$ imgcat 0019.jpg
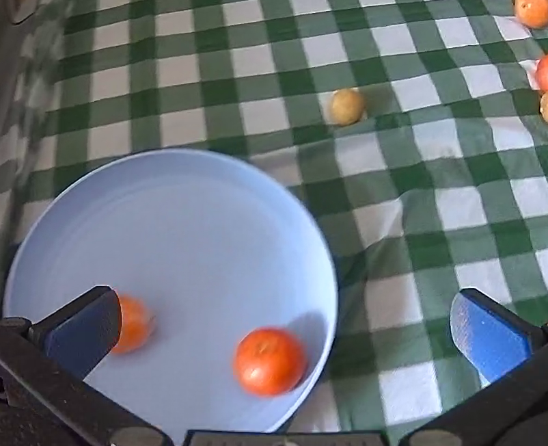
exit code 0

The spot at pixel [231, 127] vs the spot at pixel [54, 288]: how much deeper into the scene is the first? 2.9 in
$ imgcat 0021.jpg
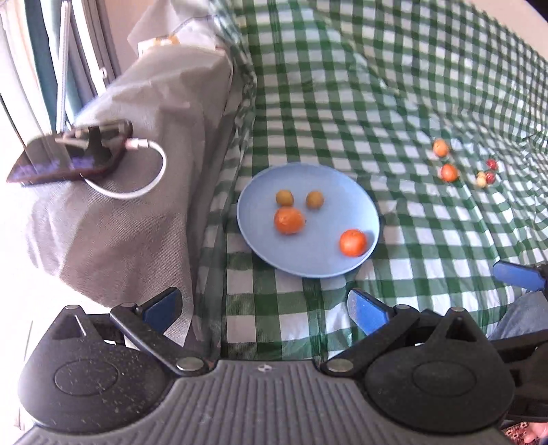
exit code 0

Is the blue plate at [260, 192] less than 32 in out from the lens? yep
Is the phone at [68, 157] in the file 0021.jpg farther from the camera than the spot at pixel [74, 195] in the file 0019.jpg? nope
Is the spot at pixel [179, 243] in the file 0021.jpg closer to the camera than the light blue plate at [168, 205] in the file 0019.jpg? yep
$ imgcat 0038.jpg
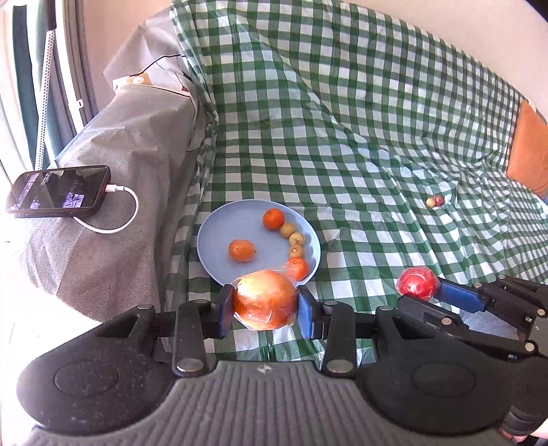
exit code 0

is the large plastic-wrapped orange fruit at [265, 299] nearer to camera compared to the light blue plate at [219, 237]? yep
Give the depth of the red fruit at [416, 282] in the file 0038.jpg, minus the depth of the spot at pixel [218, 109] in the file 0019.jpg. -8.3 in
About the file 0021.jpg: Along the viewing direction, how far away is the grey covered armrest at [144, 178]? 8.2 in
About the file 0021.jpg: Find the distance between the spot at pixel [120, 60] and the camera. 27.5 in
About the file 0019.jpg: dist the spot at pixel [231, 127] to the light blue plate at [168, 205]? 3.2 in
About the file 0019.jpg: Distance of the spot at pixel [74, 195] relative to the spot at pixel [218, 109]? 5.0 in
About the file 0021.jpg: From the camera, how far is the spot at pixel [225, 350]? 10.1 in
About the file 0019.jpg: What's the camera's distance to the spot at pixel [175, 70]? 15.4 in
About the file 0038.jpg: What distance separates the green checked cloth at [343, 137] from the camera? 25.4 in
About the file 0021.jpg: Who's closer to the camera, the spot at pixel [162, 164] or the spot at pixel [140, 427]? the spot at pixel [140, 427]
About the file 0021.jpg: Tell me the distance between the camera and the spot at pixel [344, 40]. 18.0 in
